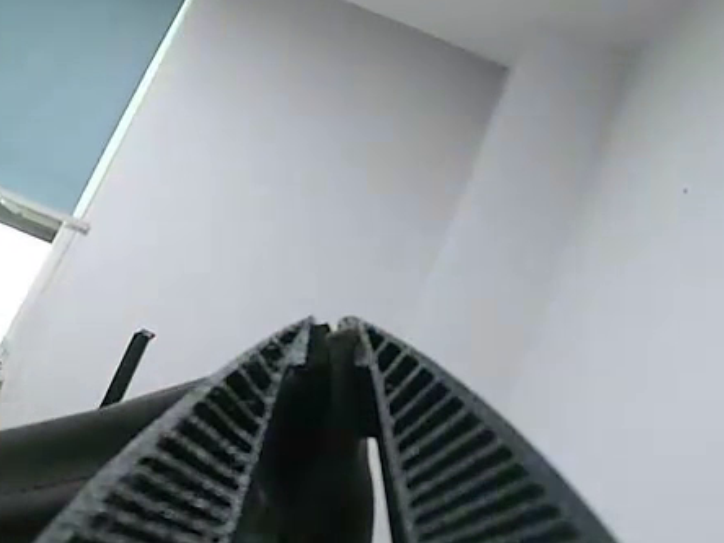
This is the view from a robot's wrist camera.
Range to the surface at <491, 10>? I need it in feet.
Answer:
7.6 ft
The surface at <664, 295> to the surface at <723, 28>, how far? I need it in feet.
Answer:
2.4 ft
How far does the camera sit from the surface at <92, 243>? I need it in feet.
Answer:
7.5 ft
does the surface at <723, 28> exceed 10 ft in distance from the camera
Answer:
No
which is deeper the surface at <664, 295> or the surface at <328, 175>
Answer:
The surface at <328, 175>
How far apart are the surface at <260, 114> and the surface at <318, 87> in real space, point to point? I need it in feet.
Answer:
0.7 ft
